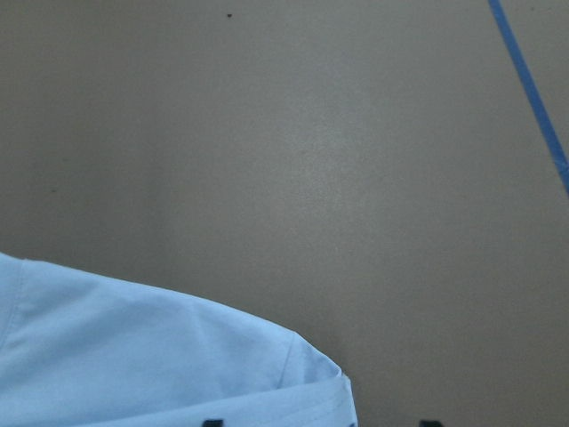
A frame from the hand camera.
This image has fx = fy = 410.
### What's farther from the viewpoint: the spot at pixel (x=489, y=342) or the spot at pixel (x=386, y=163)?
Probably the spot at pixel (x=386, y=163).

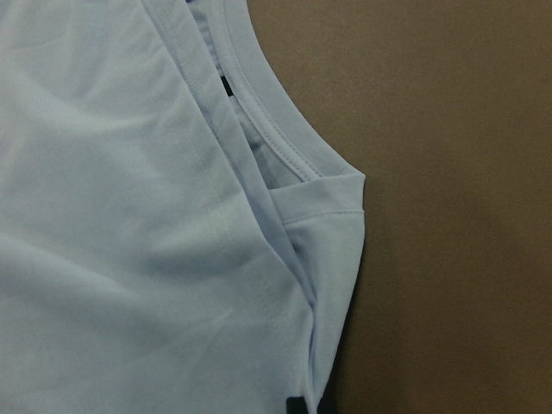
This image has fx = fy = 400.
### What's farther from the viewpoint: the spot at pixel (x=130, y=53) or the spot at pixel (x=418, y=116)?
Probably the spot at pixel (x=130, y=53).

